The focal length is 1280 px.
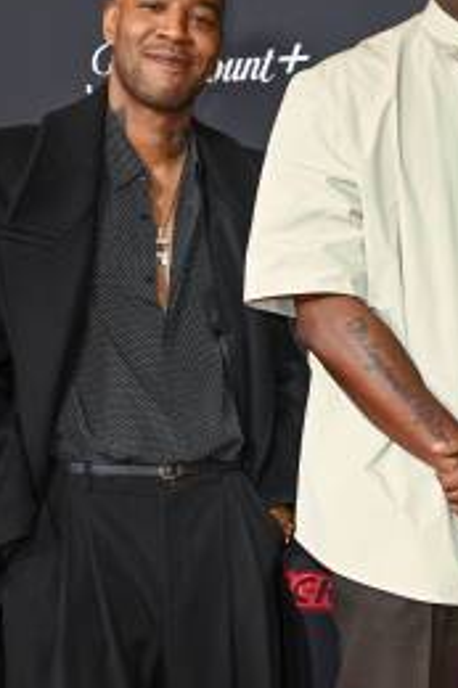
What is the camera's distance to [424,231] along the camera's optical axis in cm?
213

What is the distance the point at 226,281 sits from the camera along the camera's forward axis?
2247 mm

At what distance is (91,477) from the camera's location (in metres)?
2.17

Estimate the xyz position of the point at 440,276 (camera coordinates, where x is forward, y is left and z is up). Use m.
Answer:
(2.11, -0.35, 0.11)

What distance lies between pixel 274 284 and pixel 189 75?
15.5 inches

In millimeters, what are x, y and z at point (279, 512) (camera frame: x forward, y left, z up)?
(2300, -90, -303)

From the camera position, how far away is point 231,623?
7.36ft

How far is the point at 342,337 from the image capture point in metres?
2.08

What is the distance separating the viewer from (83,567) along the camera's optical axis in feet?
7.05

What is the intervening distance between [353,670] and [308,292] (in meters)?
0.65

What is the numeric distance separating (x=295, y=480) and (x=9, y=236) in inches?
25.7

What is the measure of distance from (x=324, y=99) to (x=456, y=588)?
0.84 metres

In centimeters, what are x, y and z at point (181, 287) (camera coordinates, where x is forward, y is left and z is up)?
(223, 8, 9)

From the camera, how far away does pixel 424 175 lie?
214 cm

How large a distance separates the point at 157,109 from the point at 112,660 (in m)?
0.94

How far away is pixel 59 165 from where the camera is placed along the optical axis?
2209 millimetres

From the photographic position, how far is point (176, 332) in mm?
2213

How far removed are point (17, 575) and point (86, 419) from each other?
0.96 feet
